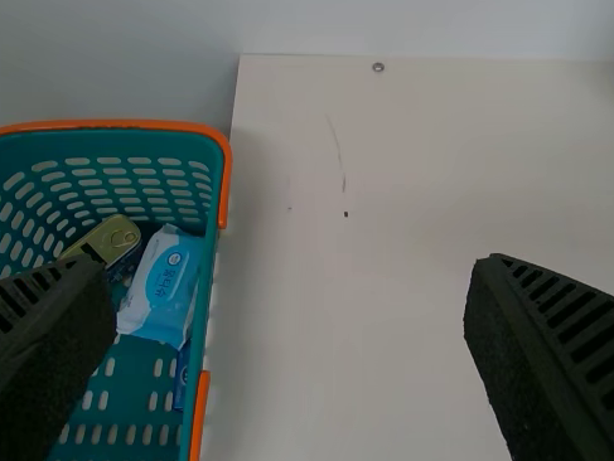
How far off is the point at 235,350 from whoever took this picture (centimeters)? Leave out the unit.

44.7

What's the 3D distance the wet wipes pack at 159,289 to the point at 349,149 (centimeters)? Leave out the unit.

26.8

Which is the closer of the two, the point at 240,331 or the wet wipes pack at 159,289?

point at 240,331

